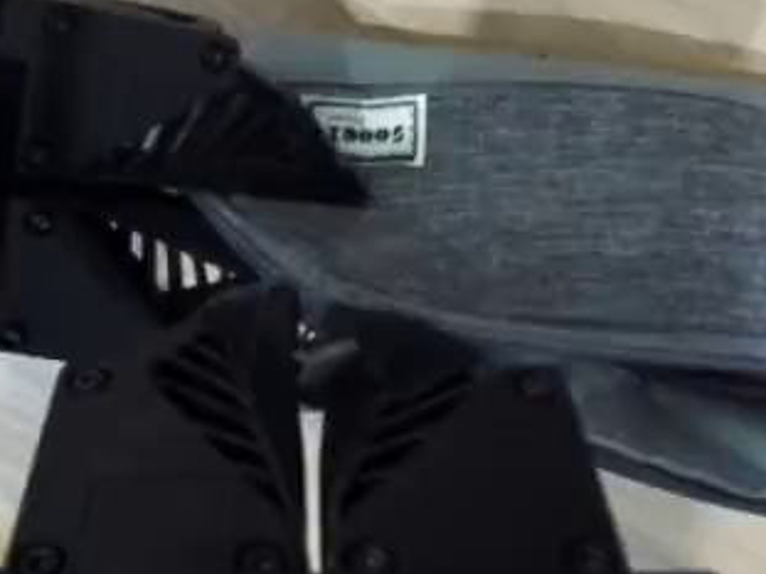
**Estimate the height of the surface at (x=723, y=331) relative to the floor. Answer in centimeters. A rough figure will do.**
9

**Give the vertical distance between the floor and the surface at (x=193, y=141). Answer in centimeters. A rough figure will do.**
10

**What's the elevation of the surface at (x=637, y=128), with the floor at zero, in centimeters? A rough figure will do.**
5

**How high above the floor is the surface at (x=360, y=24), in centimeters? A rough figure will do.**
0

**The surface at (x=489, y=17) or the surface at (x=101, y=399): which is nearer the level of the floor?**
surface at (x=489, y=17)

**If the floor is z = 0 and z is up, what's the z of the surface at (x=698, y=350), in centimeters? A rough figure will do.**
9

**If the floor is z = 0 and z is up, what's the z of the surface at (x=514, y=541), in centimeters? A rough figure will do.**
22

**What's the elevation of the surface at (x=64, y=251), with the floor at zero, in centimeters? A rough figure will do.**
11

